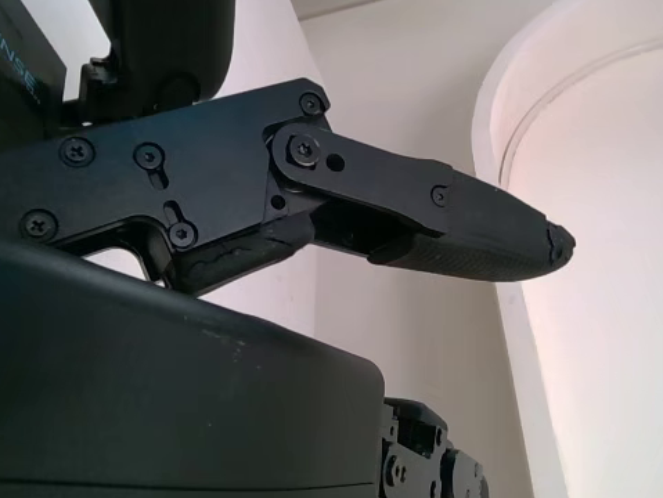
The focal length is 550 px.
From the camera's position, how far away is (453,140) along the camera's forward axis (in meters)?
1.11

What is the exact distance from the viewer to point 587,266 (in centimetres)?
91.5

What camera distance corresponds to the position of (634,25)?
0.98m

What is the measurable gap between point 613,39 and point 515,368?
0.69m

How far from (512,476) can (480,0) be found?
100.7 cm

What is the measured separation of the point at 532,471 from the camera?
0.66 m

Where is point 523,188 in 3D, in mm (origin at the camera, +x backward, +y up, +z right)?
(-1024, 115, 366)

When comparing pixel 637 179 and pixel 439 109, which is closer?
pixel 637 179

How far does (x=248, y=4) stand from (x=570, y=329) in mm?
699

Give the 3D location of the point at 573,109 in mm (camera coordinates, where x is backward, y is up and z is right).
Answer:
(-1044, 273, 475)

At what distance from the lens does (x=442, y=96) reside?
3.802 ft

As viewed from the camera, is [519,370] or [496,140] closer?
[519,370]

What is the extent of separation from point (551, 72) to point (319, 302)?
2.073 ft

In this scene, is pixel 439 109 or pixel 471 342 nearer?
pixel 471 342

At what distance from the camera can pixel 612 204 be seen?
3.082ft

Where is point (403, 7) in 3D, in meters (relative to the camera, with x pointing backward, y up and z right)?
(-1.311, 0.595, 0.177)

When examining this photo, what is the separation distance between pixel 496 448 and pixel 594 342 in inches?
9.09

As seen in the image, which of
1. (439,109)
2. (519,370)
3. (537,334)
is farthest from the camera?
(439,109)

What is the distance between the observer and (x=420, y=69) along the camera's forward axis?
1.21m

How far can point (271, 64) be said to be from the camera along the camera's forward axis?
0.78 metres

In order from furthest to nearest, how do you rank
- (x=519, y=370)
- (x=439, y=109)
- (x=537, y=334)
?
1. (x=439, y=109)
2. (x=537, y=334)
3. (x=519, y=370)

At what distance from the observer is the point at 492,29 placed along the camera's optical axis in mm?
1183

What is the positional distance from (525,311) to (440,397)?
0.740ft
